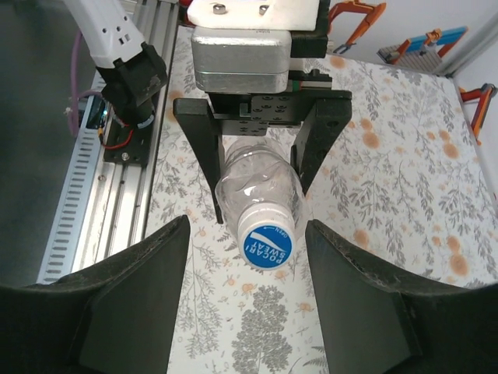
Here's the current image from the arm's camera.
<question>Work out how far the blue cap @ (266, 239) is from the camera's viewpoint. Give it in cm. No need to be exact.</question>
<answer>~15 cm.</answer>
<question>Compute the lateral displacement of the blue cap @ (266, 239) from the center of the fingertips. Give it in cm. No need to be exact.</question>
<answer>Right 1 cm.</answer>
